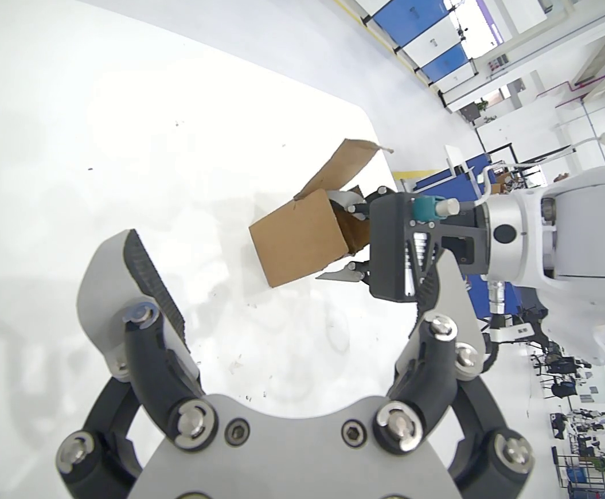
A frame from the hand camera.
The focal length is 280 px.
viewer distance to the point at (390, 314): 54 cm.
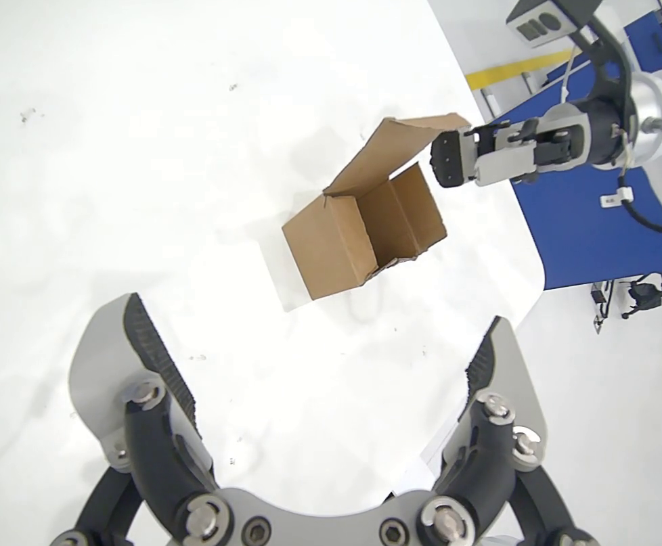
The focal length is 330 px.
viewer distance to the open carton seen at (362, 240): 30 cm.
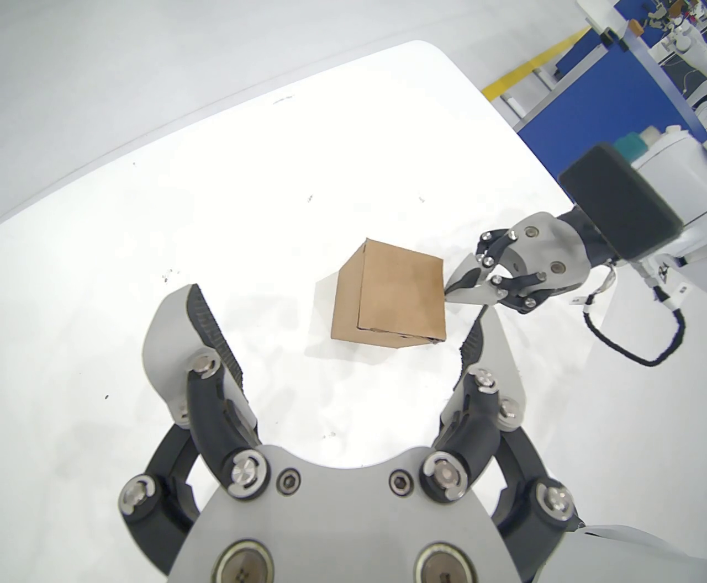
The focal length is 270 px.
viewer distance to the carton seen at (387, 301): 22 cm.
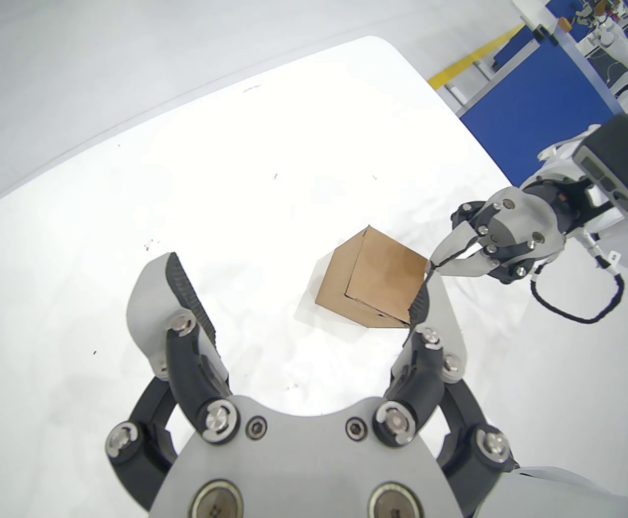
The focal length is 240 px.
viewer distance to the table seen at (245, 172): 30 cm.
